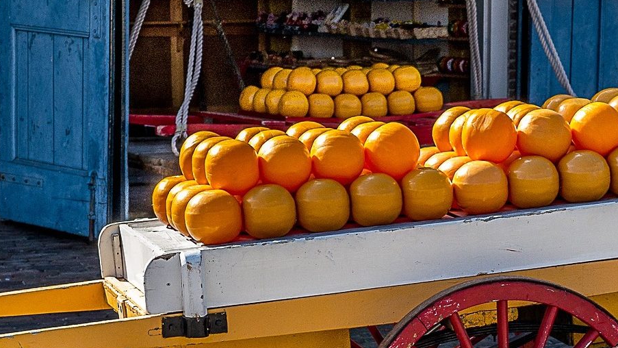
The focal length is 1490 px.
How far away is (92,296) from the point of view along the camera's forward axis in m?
4.20

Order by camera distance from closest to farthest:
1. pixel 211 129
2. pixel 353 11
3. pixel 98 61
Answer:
1. pixel 211 129
2. pixel 98 61
3. pixel 353 11

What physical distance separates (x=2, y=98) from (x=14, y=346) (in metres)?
6.24

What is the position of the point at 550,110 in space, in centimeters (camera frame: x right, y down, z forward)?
(70, -18, 435)

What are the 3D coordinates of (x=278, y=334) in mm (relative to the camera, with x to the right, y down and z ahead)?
(-75, 401, 3726)

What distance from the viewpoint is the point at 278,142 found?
13.1 feet

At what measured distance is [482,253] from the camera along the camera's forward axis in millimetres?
3878

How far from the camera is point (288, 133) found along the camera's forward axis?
4355 mm

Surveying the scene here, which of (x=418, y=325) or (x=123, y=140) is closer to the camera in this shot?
(x=418, y=325)

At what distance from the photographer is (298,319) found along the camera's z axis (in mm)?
3715

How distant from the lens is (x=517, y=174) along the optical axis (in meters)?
4.00

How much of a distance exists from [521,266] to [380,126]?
2.00ft

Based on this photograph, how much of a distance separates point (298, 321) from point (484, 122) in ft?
2.70

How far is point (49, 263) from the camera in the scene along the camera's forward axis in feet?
28.2

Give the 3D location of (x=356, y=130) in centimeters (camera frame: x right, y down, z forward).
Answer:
(14, -13, 435)

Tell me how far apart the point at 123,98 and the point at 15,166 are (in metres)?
1.02

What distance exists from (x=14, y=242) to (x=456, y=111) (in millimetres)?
5075

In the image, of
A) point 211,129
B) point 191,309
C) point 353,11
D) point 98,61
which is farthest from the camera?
point 353,11

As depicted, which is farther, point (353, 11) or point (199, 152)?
point (353, 11)

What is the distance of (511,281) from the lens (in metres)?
3.72

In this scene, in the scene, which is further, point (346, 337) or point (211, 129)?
point (211, 129)

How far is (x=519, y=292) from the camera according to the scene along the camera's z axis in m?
3.72

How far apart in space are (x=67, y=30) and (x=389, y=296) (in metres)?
5.61
